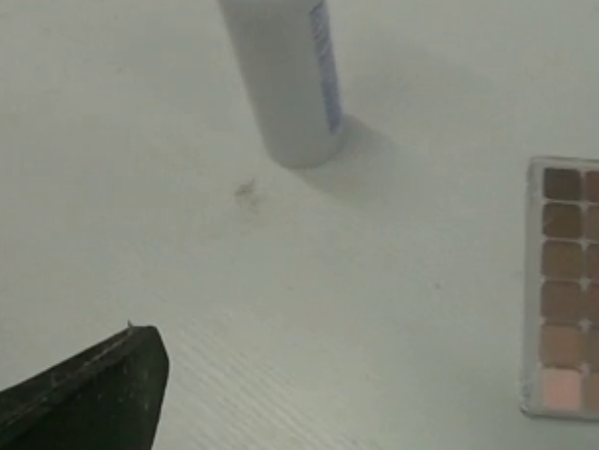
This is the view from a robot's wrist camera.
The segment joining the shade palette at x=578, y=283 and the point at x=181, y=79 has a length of 9.4 inches.
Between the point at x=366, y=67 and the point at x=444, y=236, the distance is 4.4 inches.
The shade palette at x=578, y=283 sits 14.0 inches from the camera.
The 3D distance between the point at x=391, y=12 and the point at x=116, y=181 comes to 7.1 inches.
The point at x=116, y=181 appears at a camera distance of 16.3 inches.
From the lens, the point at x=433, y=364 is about 13.8 inches away.
